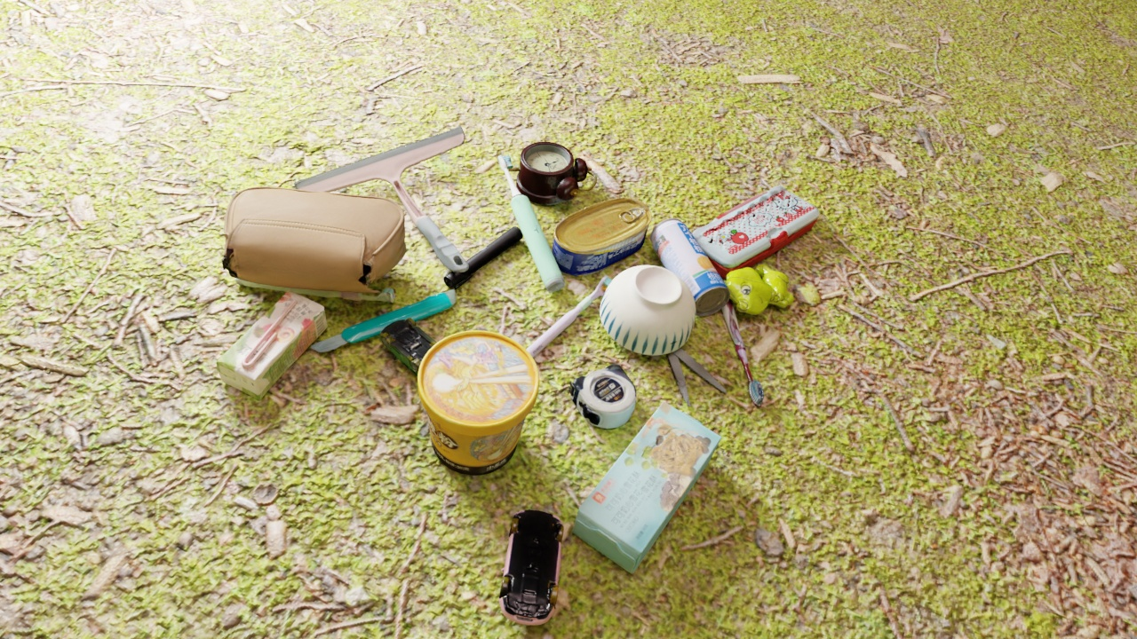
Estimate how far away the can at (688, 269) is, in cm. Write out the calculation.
Edge pixels: (658, 222), (719, 311)
True size ≈ 13.9 cm
Size in the image = √((719 − 658)² + (311 − 222)²) = 108 px
Focal length ≈ 820 px
Distance = focal length × true size ÷ size in the image = 820 × 13.9 ÷ 108 = 105.5 cm
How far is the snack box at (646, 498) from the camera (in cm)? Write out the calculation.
Edge pixels: (691, 416), (597, 551)
True size ≈ 16.9 cm
Size in the image = √((691 − 597)² + (551 − 416)²) = 165 px
Distance = focal length × true size ÷ size in the image = 820 × 16.9 ÷ 165 = 84.0 cm
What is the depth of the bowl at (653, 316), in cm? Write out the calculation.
Edge pixels: (599, 310), (695, 310)
True size ≈ 11.6 cm
Size in the image = 695 − 599 = 96 px
Distance = focal length × true size ÷ size in the image = 820 × 11.6 ÷ 96 = 99.1 cm
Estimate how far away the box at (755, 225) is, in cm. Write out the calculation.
Edge pixels: (710, 259), (810, 203)
True size ≈ 15.9 cm
Size in the image = √((810 − 710)² + (259 − 203)²) = 115 px
Distance = focal length × true size ÷ size in the image = 820 × 15.9 ÷ 115 = 113.4 cm
